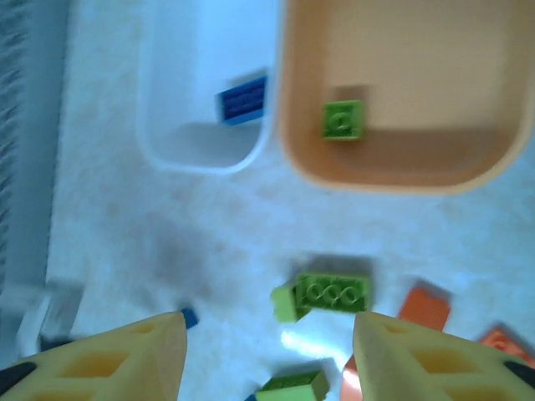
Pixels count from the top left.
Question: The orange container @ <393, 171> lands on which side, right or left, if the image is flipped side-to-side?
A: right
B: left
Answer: B

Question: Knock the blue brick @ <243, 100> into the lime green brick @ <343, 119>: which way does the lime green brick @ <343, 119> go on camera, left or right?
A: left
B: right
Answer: B

